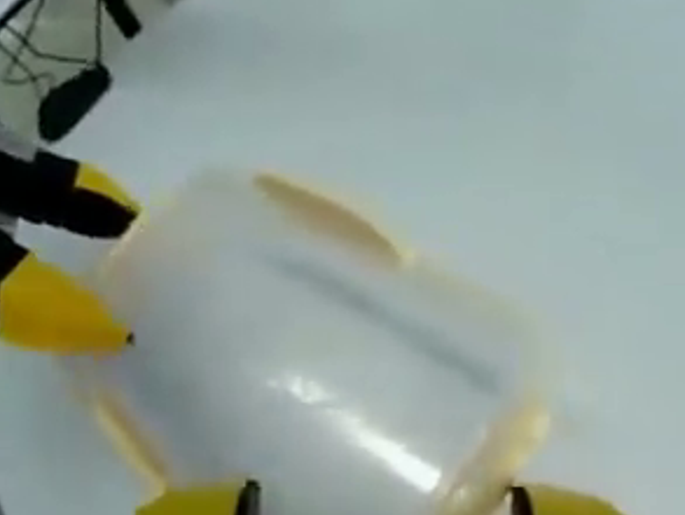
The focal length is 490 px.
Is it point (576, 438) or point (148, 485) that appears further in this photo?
point (148, 485)

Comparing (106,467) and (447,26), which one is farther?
(447,26)

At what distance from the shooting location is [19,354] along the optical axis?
292 millimetres

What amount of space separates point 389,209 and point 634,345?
141 mm

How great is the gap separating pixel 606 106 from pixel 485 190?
0.101 m

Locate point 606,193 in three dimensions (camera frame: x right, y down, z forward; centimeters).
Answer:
(13.4, -3.4, 22.7)

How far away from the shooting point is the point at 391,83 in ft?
1.055

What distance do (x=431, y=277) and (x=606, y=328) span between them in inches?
3.34

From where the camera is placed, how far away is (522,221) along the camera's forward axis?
9.17 inches

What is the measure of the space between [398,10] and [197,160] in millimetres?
206

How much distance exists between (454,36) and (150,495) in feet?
1.160

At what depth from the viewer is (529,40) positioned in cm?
30.9

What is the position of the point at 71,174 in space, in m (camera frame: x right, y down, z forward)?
(-0.120, -0.037, 0.194)

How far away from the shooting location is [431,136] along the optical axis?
0.923 ft

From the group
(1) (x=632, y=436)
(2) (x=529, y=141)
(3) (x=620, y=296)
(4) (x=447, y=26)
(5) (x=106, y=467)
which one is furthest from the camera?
(4) (x=447, y=26)

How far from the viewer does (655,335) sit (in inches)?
7.15

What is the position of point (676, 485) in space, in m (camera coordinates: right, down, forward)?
(0.130, 0.089, 0.146)

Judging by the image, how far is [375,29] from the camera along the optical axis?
0.368 metres

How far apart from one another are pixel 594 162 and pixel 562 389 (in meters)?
0.128

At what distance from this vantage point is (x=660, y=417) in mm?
163

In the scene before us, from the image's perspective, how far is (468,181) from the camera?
0.256 m

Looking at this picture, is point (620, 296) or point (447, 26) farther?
point (447, 26)

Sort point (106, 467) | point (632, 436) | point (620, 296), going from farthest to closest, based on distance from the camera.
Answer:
1. point (106, 467)
2. point (620, 296)
3. point (632, 436)
